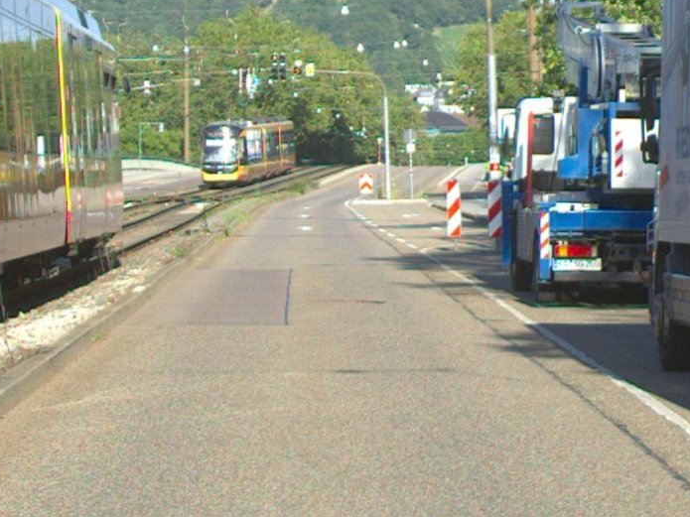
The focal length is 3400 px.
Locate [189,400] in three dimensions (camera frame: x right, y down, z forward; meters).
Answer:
(-0.99, 0.90, 21.70)

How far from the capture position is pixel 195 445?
1828 cm

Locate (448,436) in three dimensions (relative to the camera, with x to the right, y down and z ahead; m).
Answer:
(0.58, 0.99, 19.00)

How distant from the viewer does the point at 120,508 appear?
1490 centimetres

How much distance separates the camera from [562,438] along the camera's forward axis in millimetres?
18862

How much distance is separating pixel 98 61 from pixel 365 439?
2231 cm

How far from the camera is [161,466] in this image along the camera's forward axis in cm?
1699

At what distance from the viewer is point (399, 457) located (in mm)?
17656

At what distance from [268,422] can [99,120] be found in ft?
68.8

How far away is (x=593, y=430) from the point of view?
63.7 feet

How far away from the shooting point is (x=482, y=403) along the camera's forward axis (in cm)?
2153

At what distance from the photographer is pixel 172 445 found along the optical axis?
1830 cm

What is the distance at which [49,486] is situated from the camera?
52.2ft

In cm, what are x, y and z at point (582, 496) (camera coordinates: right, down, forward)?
(109, 109, 1562)
